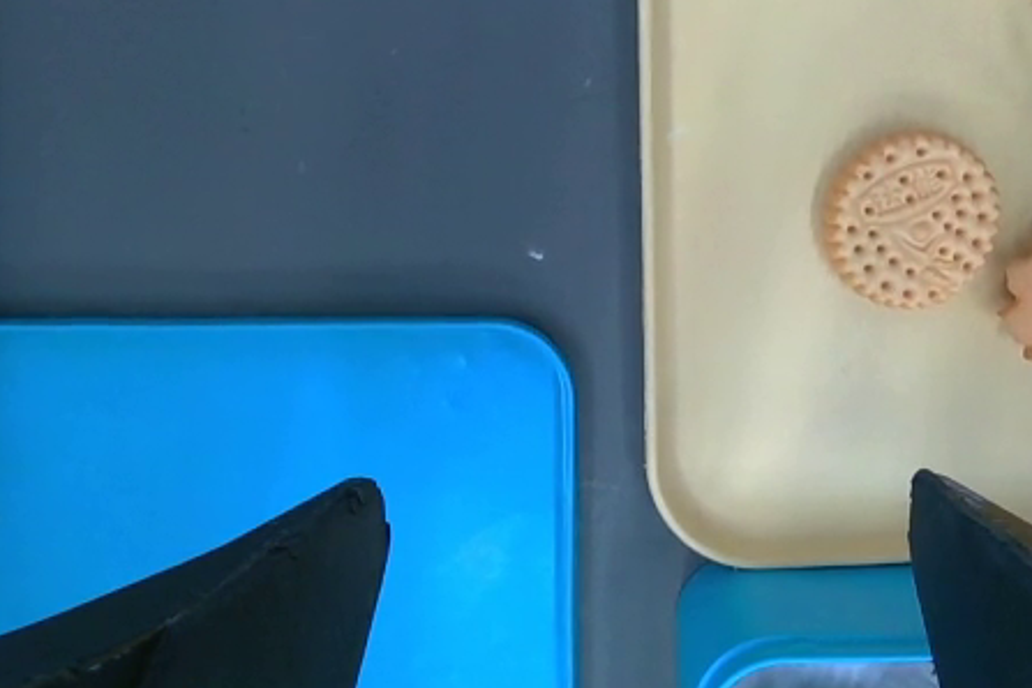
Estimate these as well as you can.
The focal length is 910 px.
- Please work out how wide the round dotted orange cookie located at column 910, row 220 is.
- about 4.8 cm
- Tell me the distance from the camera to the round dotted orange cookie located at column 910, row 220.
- about 24.7 cm
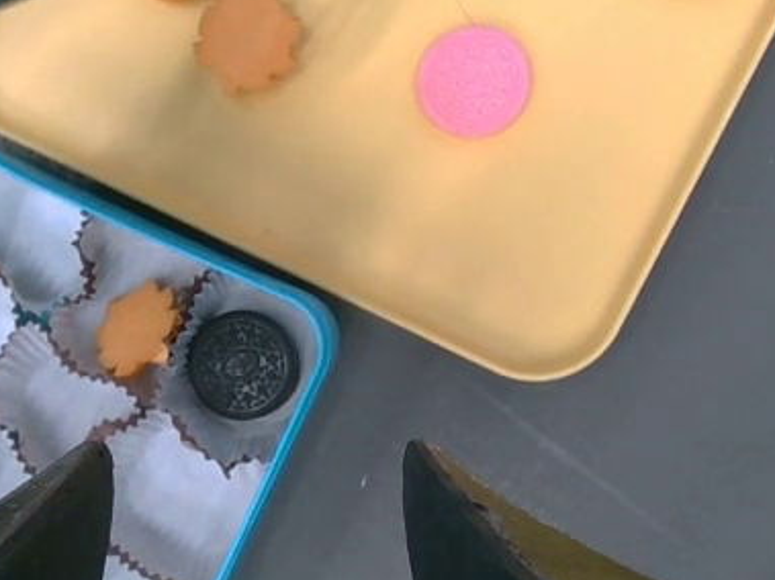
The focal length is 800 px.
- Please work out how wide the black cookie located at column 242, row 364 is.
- about 4.7 cm
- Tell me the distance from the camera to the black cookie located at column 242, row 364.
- about 33.5 cm
